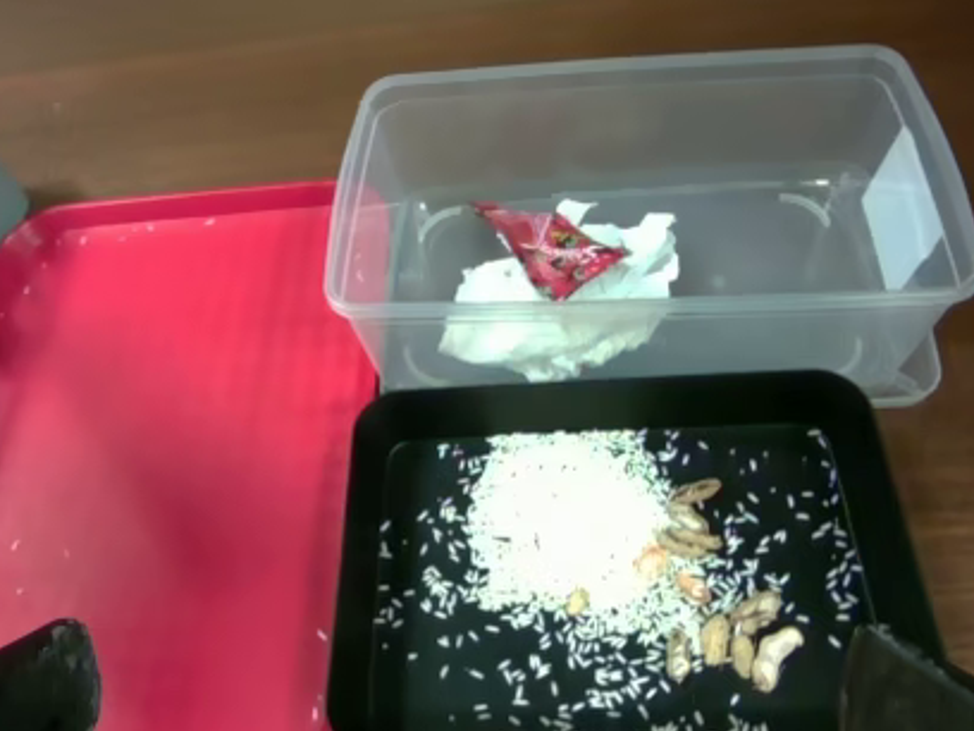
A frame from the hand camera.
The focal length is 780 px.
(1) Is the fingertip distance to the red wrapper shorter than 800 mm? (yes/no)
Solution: yes
